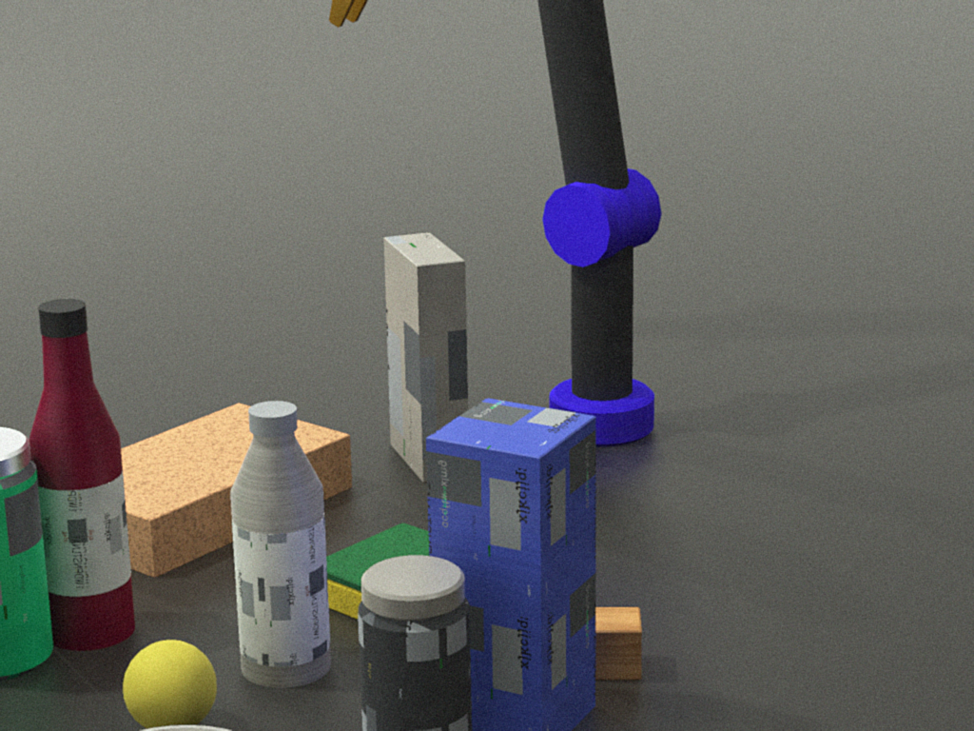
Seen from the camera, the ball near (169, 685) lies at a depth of 1.22 m.
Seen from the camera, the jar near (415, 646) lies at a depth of 1.13 m.
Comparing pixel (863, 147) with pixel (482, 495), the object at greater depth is pixel (863, 147).
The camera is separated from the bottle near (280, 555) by 1.28 m.
